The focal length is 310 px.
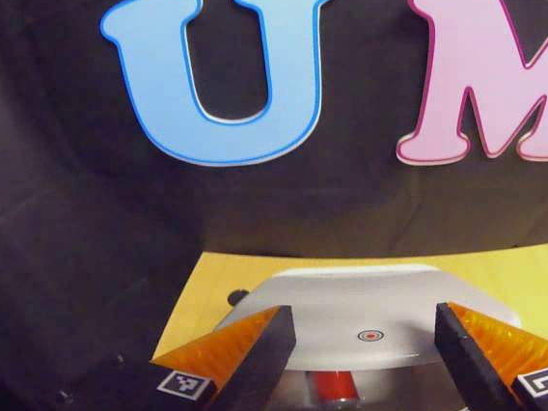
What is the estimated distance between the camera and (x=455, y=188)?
46.4 centimetres

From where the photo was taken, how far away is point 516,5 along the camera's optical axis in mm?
226

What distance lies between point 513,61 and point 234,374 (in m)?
0.483

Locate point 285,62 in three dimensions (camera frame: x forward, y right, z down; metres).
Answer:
(0.353, 0.005, -0.203)

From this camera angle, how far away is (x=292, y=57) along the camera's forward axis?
1.141 ft

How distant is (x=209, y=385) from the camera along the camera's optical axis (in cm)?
8.3

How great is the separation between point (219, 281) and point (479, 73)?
0.689m

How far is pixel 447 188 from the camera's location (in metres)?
0.467

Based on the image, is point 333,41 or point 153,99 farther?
point 153,99

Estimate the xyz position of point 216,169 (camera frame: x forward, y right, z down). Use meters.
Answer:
(0.503, -0.097, -0.065)

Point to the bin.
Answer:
[365, 401]

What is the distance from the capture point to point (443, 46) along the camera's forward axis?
29.7 centimetres

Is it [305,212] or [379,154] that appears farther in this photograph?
[305,212]

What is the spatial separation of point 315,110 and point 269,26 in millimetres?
144

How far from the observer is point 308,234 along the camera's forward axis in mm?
604

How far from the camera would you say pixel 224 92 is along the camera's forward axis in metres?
0.393

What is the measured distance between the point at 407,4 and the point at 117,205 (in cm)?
65.7

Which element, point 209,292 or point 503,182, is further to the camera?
point 209,292
